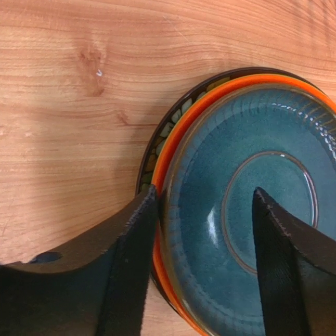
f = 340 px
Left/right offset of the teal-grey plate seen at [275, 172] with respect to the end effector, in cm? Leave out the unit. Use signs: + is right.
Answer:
4.0
